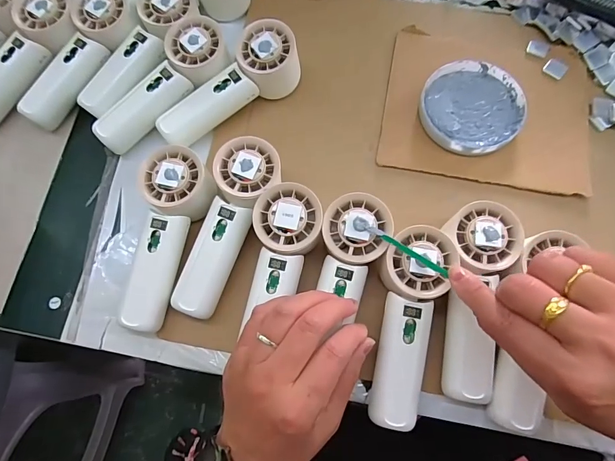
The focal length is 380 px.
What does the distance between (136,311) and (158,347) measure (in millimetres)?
44

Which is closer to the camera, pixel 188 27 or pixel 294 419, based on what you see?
pixel 294 419

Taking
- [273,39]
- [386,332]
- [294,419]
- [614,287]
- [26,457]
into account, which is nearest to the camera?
[614,287]

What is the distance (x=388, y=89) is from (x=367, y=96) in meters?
0.024

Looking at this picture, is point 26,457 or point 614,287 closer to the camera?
point 614,287

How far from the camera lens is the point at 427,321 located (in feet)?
0.993

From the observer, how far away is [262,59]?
0.358 m

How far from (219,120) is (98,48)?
145 mm

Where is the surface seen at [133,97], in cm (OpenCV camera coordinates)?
(-16.8, -12.9, 36.7)

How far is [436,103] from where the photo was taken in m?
0.390

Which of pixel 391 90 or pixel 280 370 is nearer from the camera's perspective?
pixel 280 370

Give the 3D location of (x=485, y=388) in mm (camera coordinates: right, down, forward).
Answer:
(139, 123, 296)

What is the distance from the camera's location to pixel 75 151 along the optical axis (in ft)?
1.285

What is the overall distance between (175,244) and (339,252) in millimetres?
141

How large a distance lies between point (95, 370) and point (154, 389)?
0.747ft

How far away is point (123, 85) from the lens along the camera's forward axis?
37.3 cm

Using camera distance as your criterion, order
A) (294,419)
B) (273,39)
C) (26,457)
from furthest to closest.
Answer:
(26,457), (273,39), (294,419)

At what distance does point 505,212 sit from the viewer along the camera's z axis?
0.312 meters

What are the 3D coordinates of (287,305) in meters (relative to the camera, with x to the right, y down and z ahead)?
(-0.014, 0.053, 0.267)

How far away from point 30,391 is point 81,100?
0.573 m

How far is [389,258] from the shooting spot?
0.303 metres

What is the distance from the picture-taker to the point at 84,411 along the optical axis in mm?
998

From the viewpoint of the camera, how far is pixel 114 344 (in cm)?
33.7
